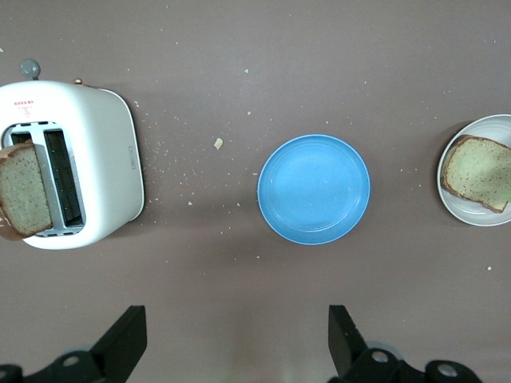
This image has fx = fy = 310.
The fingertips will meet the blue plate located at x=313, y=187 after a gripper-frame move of 110 millimeters to the right, 40 millimeters up and 403 millimeters forward.
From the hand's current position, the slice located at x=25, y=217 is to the left.
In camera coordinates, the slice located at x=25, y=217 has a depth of 366 millimeters.
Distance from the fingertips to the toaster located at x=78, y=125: 344 millimeters.
